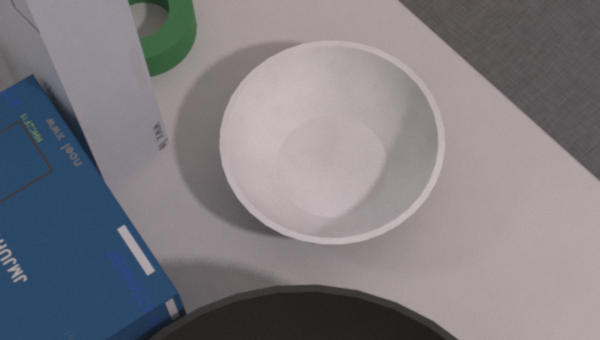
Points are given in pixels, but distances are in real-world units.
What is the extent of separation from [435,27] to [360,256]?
1064 mm

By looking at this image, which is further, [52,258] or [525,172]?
[525,172]

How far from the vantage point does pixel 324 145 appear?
0.573 meters

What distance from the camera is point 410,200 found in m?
0.541

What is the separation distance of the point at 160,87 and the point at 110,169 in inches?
2.37

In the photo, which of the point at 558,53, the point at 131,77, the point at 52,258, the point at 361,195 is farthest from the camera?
the point at 558,53

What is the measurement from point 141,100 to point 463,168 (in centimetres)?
15.7

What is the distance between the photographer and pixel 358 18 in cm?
60.5

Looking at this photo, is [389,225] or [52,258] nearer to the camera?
[52,258]

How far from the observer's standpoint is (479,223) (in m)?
0.559

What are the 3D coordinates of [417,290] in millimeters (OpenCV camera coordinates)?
(53, 55, 546)

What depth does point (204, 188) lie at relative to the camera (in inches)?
22.42

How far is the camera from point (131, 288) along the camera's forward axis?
459 millimetres

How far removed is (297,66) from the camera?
22.30 inches

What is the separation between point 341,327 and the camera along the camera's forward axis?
1.614ft

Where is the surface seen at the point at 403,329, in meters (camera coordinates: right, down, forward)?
(0.041, 0.064, 0.478)

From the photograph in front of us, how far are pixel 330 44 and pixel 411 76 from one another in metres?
0.041

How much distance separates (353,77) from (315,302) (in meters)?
0.134

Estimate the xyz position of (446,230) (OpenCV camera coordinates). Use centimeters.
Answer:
(6.8, 2.8, 55.8)

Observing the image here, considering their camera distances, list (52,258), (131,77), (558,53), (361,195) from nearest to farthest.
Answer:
(52,258) → (131,77) → (361,195) → (558,53)

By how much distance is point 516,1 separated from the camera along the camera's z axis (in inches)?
62.84

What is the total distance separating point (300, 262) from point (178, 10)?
139 millimetres

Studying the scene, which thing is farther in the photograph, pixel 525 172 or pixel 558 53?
pixel 558 53
